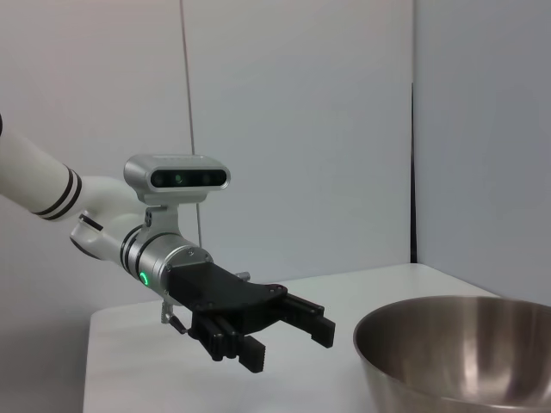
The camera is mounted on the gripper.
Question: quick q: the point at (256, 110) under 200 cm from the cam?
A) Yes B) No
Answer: A

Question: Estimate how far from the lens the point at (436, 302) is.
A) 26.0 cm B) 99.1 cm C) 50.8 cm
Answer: C

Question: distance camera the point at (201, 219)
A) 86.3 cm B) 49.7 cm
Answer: A

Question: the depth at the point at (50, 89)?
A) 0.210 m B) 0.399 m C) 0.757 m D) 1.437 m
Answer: C

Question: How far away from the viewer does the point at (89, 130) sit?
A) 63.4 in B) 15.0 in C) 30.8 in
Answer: C

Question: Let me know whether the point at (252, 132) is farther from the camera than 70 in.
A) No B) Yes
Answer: A

